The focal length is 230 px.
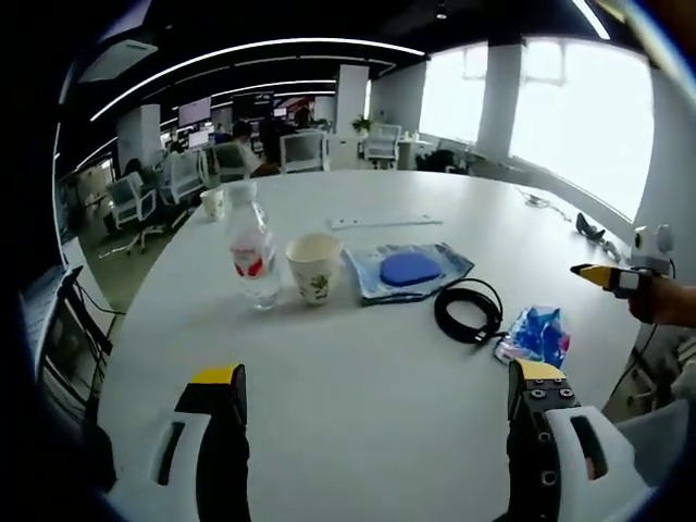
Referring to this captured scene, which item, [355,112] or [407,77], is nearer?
[407,77]

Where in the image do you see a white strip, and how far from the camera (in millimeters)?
[386, 222], 561 millimeters

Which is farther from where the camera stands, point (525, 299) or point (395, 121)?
point (395, 121)

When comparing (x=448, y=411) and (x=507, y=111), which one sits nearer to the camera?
(x=448, y=411)

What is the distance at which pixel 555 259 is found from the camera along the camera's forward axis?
49.1 cm

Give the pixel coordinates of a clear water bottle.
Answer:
(252,250)

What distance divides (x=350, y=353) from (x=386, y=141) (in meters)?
3.311

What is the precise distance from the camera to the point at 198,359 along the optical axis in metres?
0.219

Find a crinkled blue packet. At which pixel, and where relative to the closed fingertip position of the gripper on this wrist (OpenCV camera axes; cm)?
[535,335], offset (23.9, 4.6, 13.2)

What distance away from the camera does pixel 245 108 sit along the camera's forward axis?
216.3cm

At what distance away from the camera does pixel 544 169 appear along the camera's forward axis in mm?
1785

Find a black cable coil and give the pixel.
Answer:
(469, 310)

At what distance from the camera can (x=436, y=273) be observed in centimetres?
38.3

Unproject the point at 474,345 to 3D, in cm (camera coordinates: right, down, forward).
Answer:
(14.1, 10.4, 27.6)

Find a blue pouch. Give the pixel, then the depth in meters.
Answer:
(408, 266), 0.390 meters

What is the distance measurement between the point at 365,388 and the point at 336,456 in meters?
0.083

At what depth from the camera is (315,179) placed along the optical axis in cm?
85.8

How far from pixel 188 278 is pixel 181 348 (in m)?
0.168

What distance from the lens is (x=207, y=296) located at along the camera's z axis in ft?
1.018

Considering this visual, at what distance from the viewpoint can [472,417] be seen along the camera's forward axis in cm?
19.4

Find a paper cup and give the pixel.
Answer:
(314, 266)

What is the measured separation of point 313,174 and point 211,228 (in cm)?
56.0

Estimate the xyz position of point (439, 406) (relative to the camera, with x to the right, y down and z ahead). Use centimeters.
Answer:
(7.5, 14.9, 20.8)
